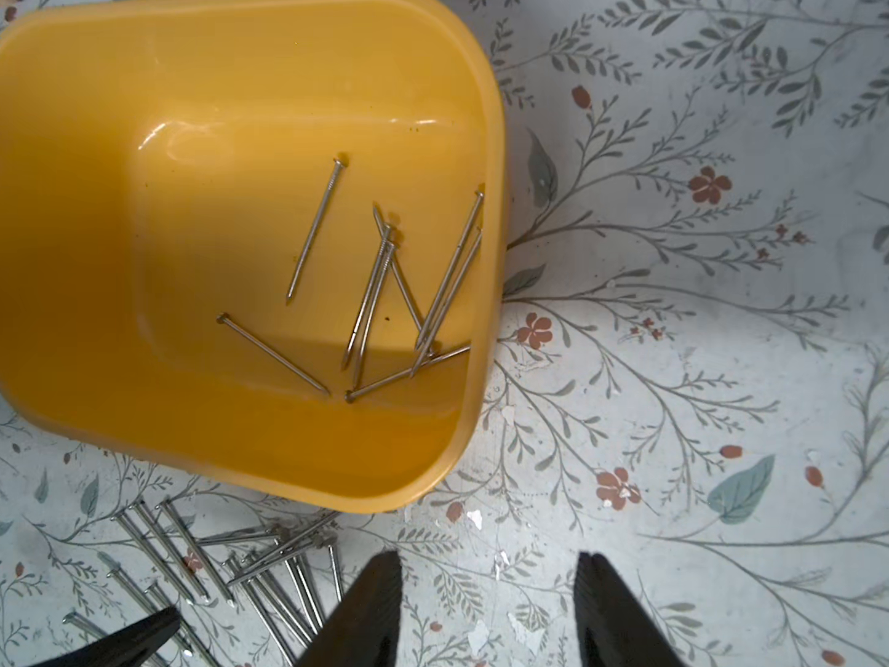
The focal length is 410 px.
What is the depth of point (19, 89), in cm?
17.8
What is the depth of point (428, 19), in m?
0.13
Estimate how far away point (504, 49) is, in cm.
18.8
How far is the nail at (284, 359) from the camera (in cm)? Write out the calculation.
Actual size: about 7.5 cm
Opposite edges: (219, 316), (328, 389)
Size in pixels = sqrt((328 - 219)^2 + (389 - 316)^2) = 131 px
Depth = focal length * actual size / size in pixels = 410 * 7.5 / 131 = 23.5 cm
